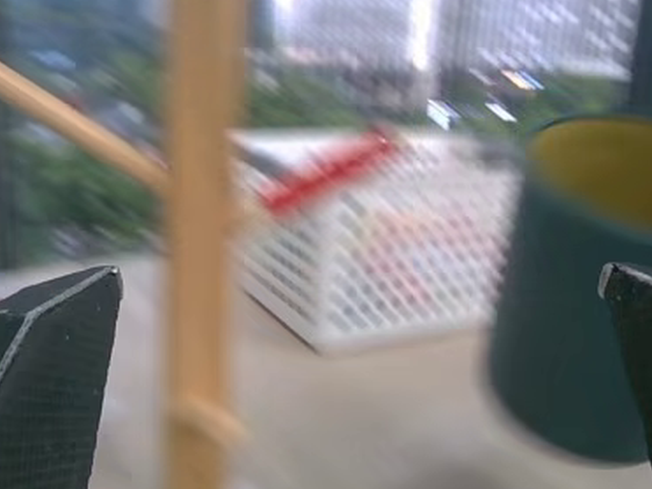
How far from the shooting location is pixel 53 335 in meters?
0.075

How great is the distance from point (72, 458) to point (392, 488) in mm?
314

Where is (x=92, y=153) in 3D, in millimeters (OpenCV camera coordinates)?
(-64, -25, 187)

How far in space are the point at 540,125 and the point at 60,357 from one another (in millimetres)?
237

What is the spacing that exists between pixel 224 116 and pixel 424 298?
0.359 m

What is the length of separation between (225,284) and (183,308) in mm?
16

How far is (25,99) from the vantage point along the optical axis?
0.182 m

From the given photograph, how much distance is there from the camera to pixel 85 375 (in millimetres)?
84

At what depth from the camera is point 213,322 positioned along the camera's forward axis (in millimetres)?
207

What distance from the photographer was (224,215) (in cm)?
20.1

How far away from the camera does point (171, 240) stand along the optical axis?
202 mm

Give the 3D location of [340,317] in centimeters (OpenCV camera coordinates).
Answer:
(1.0, 5.2, 49.7)

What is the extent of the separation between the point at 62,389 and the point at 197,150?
0.125m

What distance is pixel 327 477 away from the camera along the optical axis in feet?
1.220

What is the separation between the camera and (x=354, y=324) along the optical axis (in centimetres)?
50.5

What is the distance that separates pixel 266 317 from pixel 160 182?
388 millimetres

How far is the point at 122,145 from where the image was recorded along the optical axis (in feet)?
0.627

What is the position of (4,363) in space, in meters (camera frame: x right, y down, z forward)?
(-0.031, 0.011, 0.065)

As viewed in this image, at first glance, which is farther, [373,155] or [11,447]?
[373,155]
